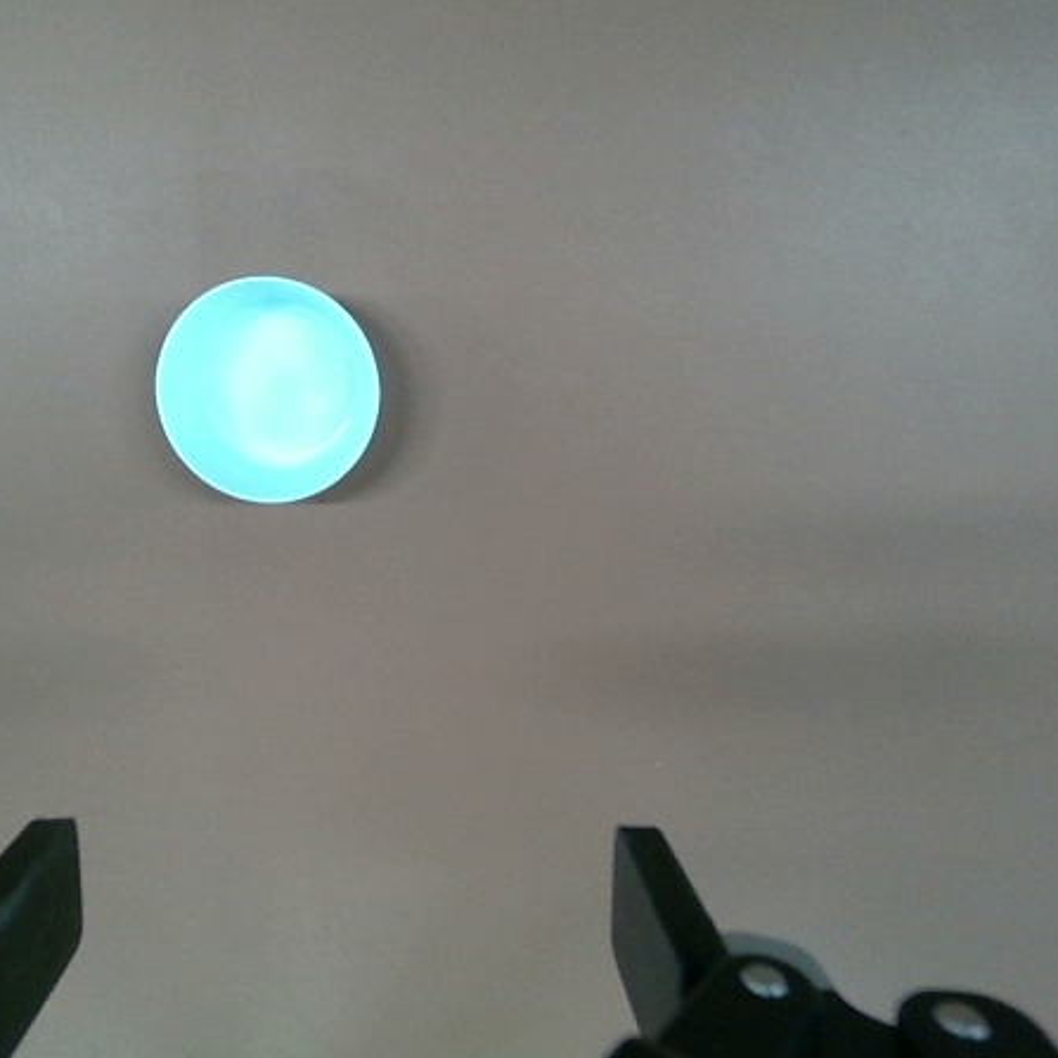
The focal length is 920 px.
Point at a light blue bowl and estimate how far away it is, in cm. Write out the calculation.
Pixel: (271, 396)
Edges: (216, 287), (318, 490)
Span in the image = √((318 − 216)² + (490 − 287)²) = 227 px
Real span ≈ 12.0 cm
Depth = focal length × real span ÷ span in the image = 920 × 12.0 ÷ 227 = 48.6 cm
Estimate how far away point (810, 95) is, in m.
0.486
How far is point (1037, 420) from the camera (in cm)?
51.6
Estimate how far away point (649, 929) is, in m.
0.124
